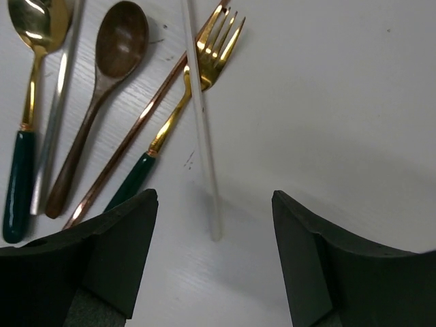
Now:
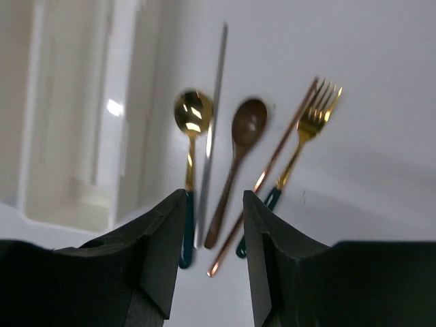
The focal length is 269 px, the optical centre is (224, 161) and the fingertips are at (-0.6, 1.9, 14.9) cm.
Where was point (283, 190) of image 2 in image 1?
[158, 157]
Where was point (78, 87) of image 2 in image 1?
out of view
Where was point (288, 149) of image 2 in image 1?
[172, 98]
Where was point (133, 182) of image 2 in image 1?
out of view
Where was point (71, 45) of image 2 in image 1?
out of view
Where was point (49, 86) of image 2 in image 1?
out of view
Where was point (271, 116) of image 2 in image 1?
[154, 41]
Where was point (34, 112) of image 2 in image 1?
out of view
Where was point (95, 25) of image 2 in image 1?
out of view
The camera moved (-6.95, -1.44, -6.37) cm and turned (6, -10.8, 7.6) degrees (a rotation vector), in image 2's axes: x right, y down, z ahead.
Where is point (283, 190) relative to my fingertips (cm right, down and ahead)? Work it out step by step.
In image 1: (158, 157)
Lens distortion: small
Without the rotation = (158, 157) rotated by (-6, 10.8, -7.6) degrees = (212, 190)
Shift in x = 212 - 283 = -71 px
Pixels from centre = 212 - 224 = -12 px
Depth = (focal length * move right - pixels from centre * move ahead) / shift = (269 * (-6.95) - (-12) * (-6.37)) / (-71) = (-1869.55 - 76.44) / (-71) = -1945.99 / (-71) = 27.4 cm
Right of the camera = (x - centre x) * depth / focal length = (283 - 224) * 27.4 / 269 = 6.0 cm
Down from the camera = (y - centre y) * depth / focal length = (190 - 161) * 27.4 / 269 = 3.0 cm
From the fingertips = (right, down, depth) - fingertips = (6.0, 3.0, 27.4) - (-0.6, 1.9, 14.9) = (6.6, 1.1, 12.5) cm
Would closing now pinch that exact spot? no
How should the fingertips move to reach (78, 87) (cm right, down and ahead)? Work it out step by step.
In image 1: out of view, so can't triangulate
Estimated depth ≈ 29.3 cm
Right of the camera ≈ -16.1 cm
Down from the camera ≈ -8.2 cm
From the fingertips = (right, down, depth) - fingertips = (-16.1, -8.2, 29.3) - (-0.6, 1.9, 14.9) = (-15.5, -10.1, 14.4) cm
Would closing now pinch that exact spot? no
